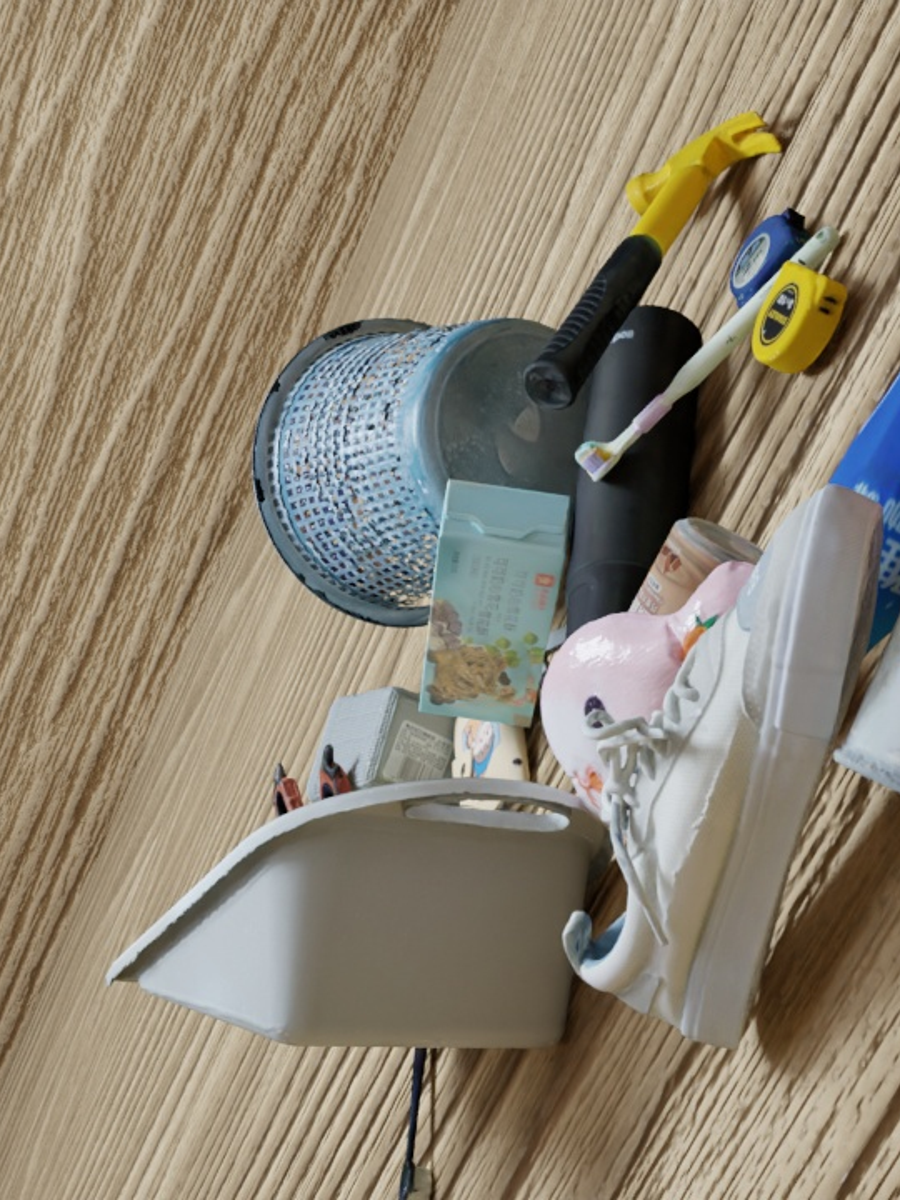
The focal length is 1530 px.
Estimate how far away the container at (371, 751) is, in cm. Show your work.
Edge pixels: (312, 756), (453, 730)
Physical size across the line of sight ≈ 10.6 cm
Size in the image = √((453 - 312)² + (756 - 730)²) = 143 px
Depth = focal length · physical size / size in the image = 1530 · 10.6 / 143 = 113.4 cm
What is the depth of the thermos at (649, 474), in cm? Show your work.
Edge pixels: (654, 307), (618, 612)
Physical size across the line of sight ≈ 17.9 cm
Size in the image = √((654 - 618)² + (612 - 307)²) = 307 px
Depth = focal length · physical size / size in the image = 1530 · 17.9 / 307 = 89.2 cm
